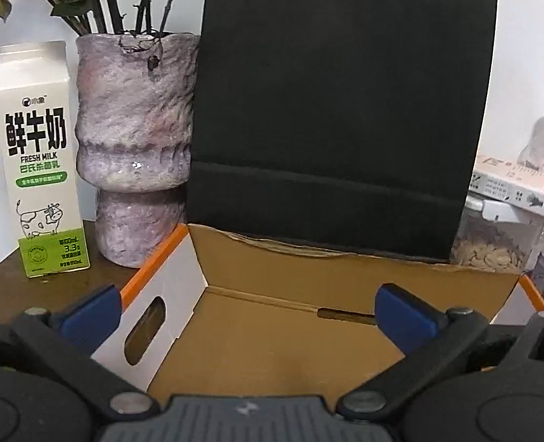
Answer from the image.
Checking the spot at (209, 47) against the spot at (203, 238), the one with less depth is the spot at (209, 47).
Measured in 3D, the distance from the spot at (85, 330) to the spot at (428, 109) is 11.7 inches.
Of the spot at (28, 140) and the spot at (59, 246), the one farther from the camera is the spot at (59, 246).
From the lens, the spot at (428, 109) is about 12.0 inches away.
